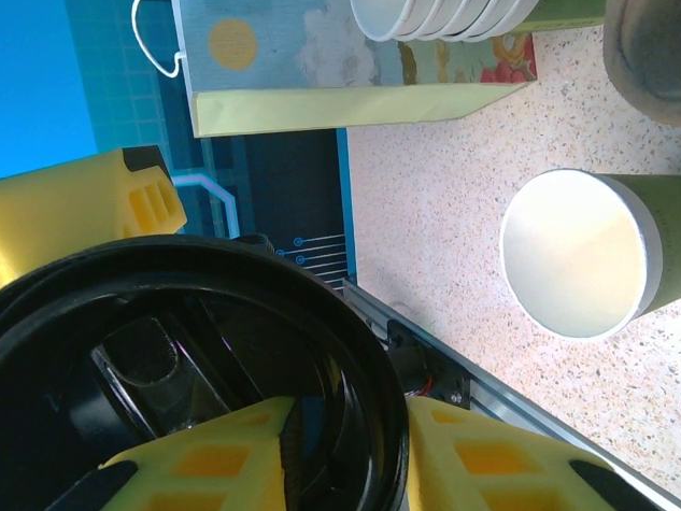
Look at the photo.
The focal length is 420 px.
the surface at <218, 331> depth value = 9 centimetres.
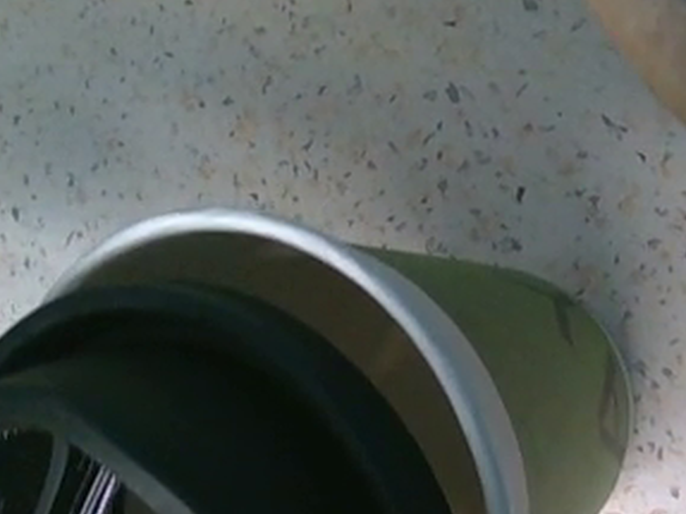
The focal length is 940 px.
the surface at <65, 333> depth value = 13 centimetres.
